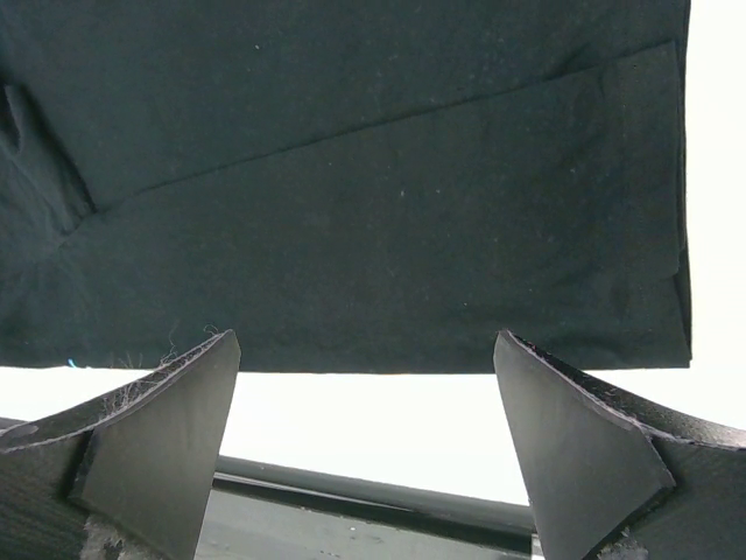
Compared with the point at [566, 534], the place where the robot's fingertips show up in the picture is higher.
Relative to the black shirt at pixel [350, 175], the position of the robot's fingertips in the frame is lower.
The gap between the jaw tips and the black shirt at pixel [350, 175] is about 160 millimetres.
